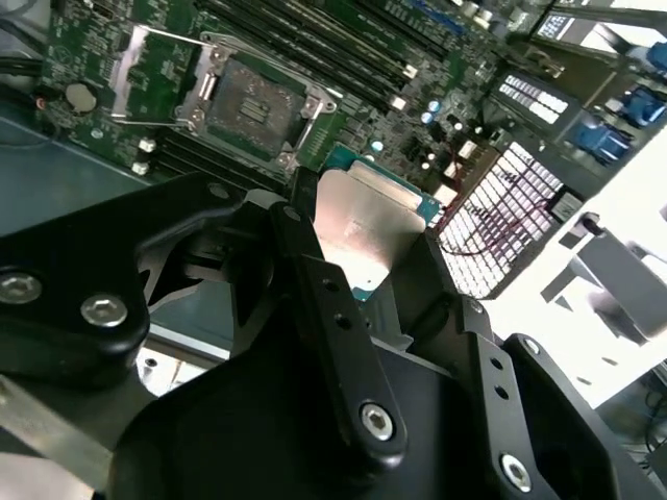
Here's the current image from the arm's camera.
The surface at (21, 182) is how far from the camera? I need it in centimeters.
Maybe 25.8 centimeters.
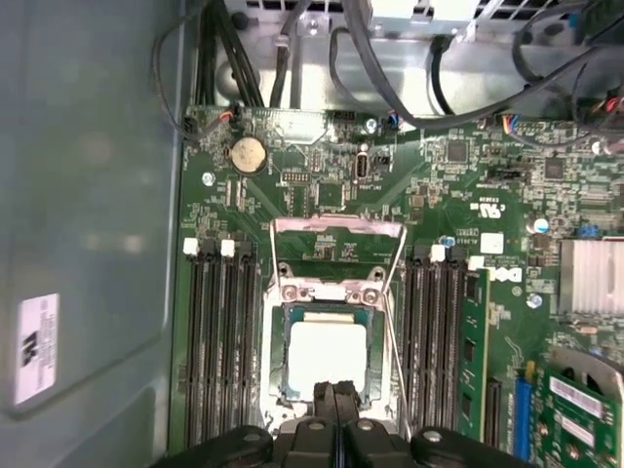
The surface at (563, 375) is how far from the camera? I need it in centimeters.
Maybe 19.2 centimeters.
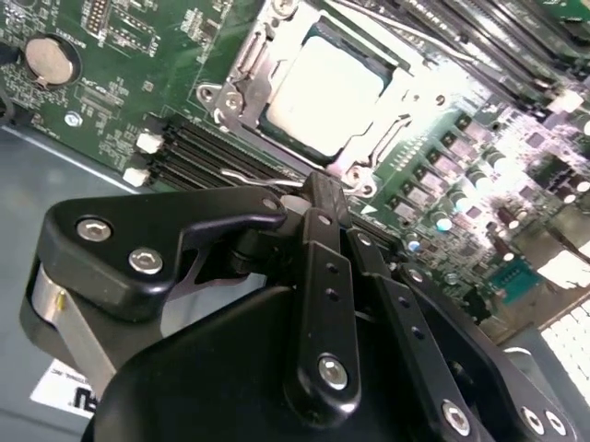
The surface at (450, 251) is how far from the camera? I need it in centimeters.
Maybe 21.5 centimeters.
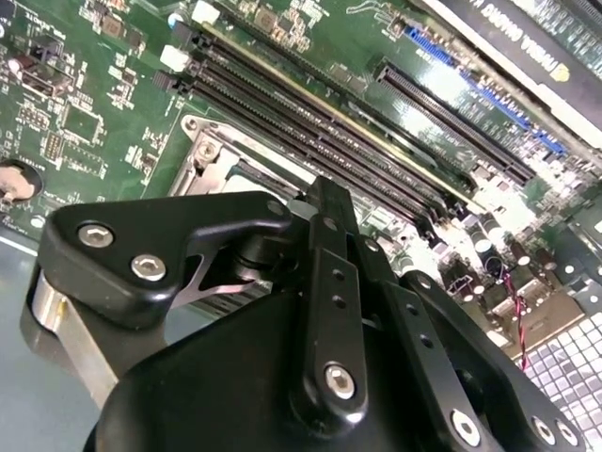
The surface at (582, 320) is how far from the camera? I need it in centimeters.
Maybe 18.4 centimeters.
